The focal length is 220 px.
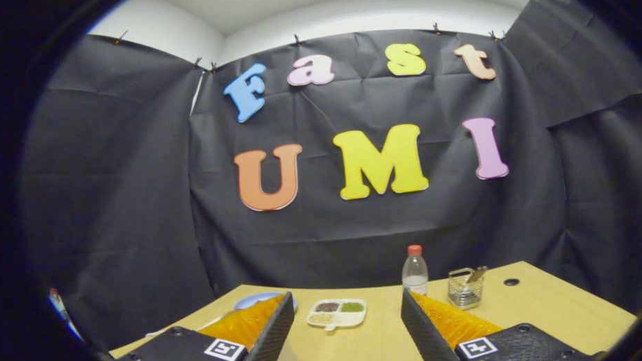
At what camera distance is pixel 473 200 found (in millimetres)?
754

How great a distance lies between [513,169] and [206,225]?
1.431 meters

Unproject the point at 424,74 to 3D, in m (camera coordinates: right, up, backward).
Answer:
(0.460, 0.591, -0.865)

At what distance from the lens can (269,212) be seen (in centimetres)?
93.2

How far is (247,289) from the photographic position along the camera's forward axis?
0.763 meters

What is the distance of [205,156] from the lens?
0.982 metres

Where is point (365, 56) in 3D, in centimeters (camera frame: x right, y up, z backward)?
(19.2, 71.4, -93.4)

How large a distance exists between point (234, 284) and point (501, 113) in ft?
5.110

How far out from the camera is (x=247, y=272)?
913 mm

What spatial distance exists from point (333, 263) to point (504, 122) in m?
1.047

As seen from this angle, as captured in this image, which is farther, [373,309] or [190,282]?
[190,282]

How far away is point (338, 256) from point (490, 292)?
593mm

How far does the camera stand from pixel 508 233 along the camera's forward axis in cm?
68.3

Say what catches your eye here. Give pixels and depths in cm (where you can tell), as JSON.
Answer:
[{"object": "white divided dish", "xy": [338, 315], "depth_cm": 49.7}, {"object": "red cap", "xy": [415, 250], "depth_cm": 45.9}, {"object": "blue plate", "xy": [250, 300]}, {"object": "wire basket", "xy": [464, 289]}]

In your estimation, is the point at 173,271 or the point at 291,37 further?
the point at 291,37

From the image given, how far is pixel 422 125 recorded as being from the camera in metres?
0.853

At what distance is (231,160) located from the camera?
3.315ft

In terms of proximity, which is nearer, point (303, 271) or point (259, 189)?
point (303, 271)
